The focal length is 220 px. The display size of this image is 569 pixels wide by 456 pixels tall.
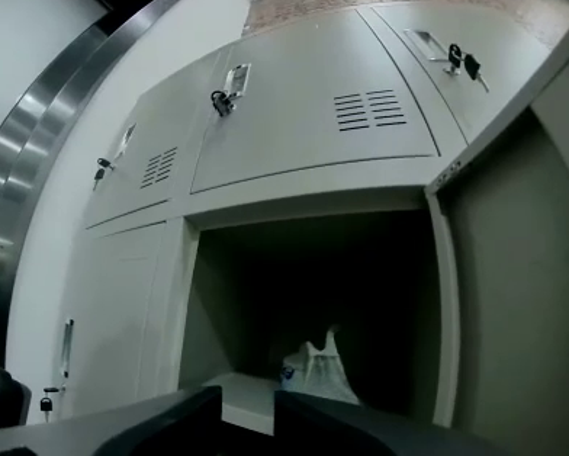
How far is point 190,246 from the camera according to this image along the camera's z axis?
0.24 metres

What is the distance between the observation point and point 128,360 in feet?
0.59

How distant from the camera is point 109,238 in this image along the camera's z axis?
29.0cm

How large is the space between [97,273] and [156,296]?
16.4 centimetres

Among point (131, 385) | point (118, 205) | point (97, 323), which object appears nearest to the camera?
point (131, 385)

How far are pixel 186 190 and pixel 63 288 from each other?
36.8 centimetres

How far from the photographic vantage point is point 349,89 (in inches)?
9.82

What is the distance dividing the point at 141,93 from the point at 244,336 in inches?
31.39

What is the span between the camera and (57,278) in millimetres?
309

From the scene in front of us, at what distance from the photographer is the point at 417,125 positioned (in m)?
0.20

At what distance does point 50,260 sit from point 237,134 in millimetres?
455

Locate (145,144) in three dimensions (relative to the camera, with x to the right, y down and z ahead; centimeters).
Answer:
(-25.4, -17.2, 37.1)

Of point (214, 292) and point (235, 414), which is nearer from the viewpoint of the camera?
point (235, 414)

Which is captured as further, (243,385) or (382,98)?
(243,385)

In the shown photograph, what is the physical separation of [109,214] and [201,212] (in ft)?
0.75

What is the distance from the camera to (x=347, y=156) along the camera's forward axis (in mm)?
208

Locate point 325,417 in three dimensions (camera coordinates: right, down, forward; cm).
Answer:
(1.7, 6.2, 5.6)

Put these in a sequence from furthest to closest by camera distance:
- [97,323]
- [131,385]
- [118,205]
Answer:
[118,205] → [97,323] → [131,385]

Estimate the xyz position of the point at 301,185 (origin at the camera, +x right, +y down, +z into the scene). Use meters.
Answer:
(0.016, -0.040, 0.209)

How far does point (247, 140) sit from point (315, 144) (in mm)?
86

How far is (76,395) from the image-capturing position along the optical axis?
182mm

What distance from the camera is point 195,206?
0.24m

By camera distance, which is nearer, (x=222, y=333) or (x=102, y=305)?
(x=102, y=305)
